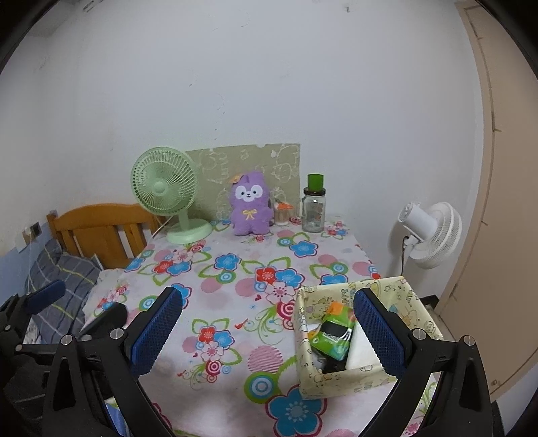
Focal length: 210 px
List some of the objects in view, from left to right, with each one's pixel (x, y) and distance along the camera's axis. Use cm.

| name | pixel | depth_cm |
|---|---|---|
| green electric fan | [164, 180] | 51.2 |
| purple plush toy | [251, 212] | 66.2 |
| small orange-lidded container | [283, 211] | 71.0 |
| glass jar | [313, 202] | 63.8 |
| green plastic packet | [332, 338] | 23.7 |
| white electric fan | [435, 231] | 59.9 |

